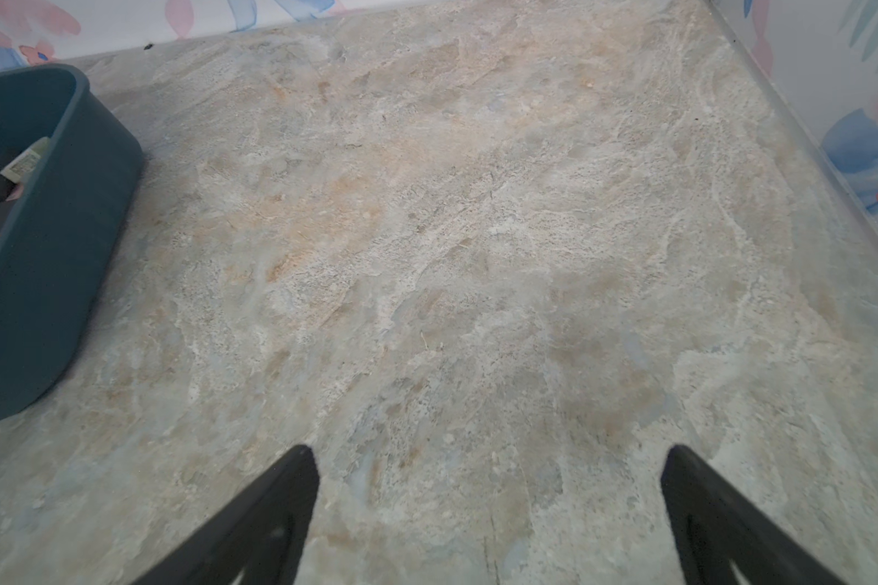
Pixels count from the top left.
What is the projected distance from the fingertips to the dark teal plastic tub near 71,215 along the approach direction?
about 158mm

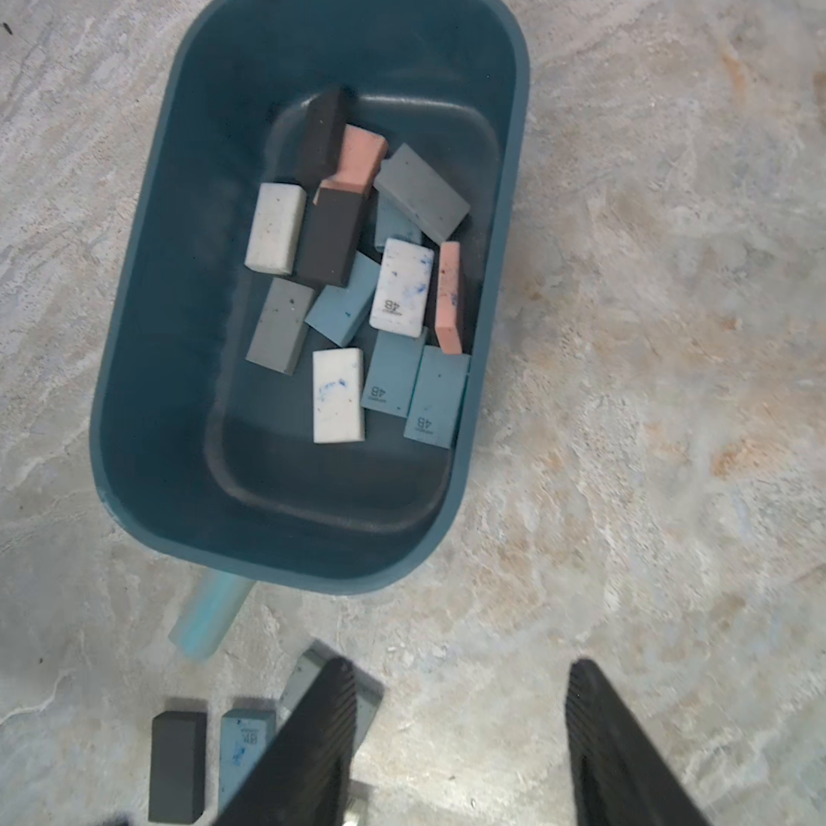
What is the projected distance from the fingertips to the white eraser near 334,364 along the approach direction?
about 173mm

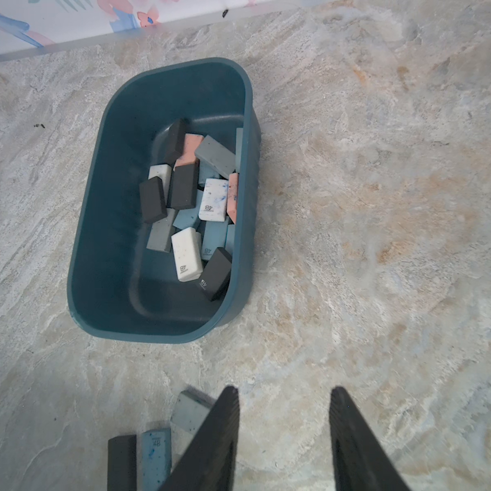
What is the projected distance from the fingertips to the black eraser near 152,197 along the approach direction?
about 223mm

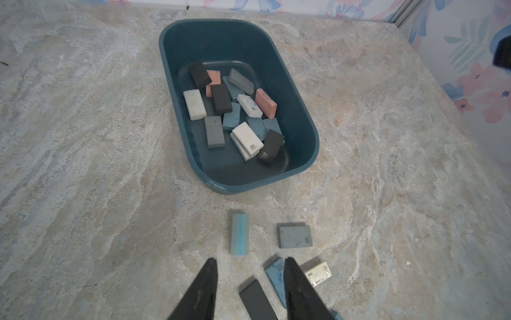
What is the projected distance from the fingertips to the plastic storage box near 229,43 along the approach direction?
about 290mm

